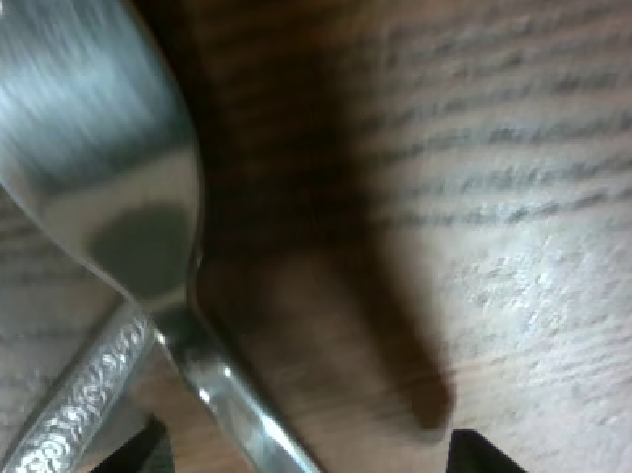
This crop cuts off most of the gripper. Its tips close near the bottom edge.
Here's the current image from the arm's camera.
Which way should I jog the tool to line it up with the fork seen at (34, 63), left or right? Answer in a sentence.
With the gripper as reference, the fork seen at (34, 63) sits to the left.
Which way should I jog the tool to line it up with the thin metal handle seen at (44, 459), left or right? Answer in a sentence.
With the gripper as reference, the thin metal handle seen at (44, 459) sits to the left.
